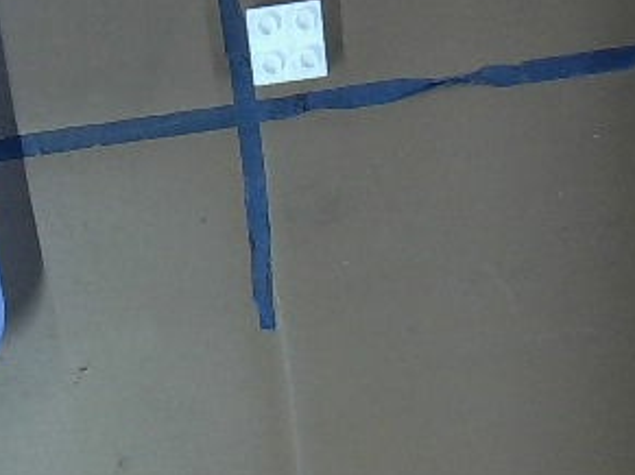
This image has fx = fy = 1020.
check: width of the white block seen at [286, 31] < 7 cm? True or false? True.
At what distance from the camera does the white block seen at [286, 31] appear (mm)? That's 432 mm.
